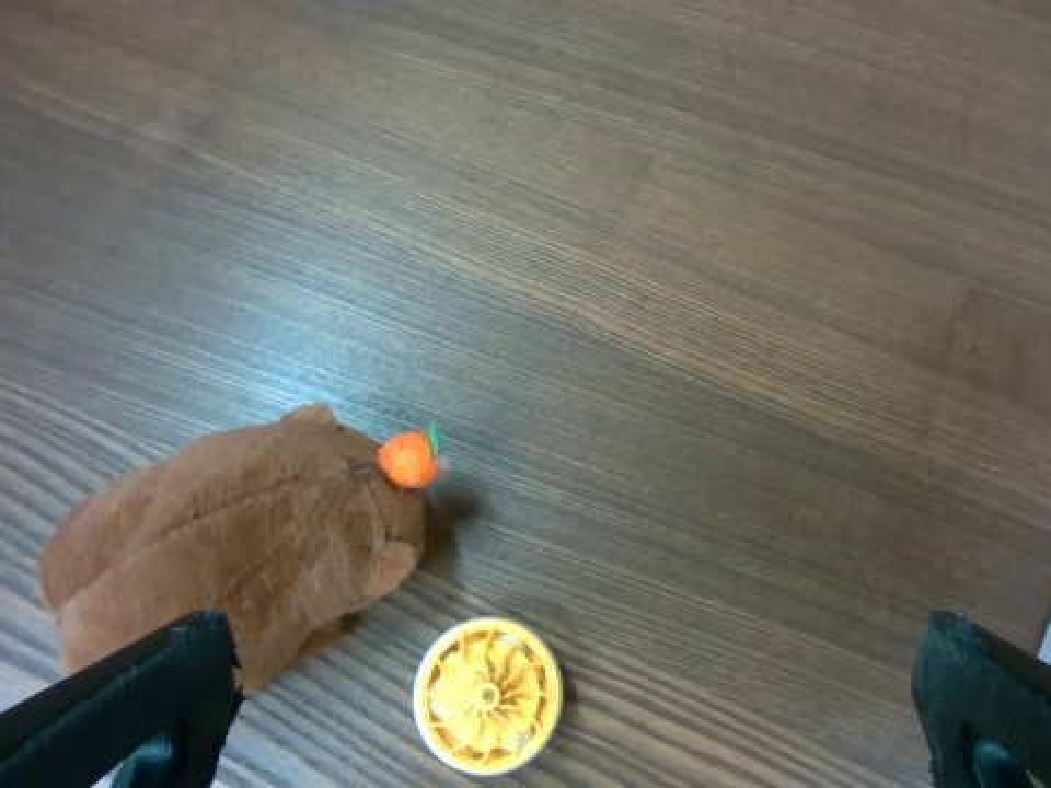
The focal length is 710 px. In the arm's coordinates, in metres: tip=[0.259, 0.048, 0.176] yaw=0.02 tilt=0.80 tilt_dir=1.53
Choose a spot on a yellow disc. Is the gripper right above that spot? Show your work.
Yellow disc: pixel (487, 690)
Going straight down, the gripper lands at: (546, 647)
Offset right in the picture ≈ -0.019 m
Offset up in the picture ≈ -0.014 m
Picture right, in the arm's axes = (cos(yaw), sin(yaw)) = (cos(0.02), sin(0.02)) = (1.000, 0.020)
Picture up, in the arm's axes = (-sin(yaw), cos(yaw)) = (-0.020, 1.000)
Move = offset right × picture right + offset up × picture up = -0.019 × (1.000, 0.020) + (-0.014) × (-0.020, 1.000) = (-0.019, -0.014) m
Target = tip + move = (0.259, 0.048) + (-0.019, -0.014) = (0.240, 0.034) m
Length of the move = √((-0.019)² + (-0.014)²) = 0.024 m
Lined up (within 0.02 m)? 0.024 ≥ 0.02, so no
